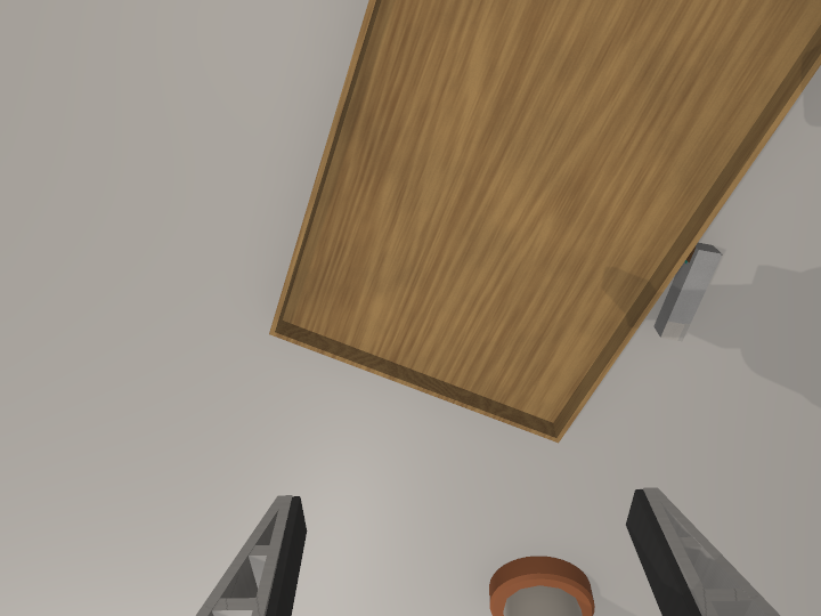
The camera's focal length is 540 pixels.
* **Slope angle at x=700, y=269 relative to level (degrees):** 0
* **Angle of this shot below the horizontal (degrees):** 62
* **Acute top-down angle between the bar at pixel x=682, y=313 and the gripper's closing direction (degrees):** 80
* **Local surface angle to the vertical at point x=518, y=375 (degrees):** 90
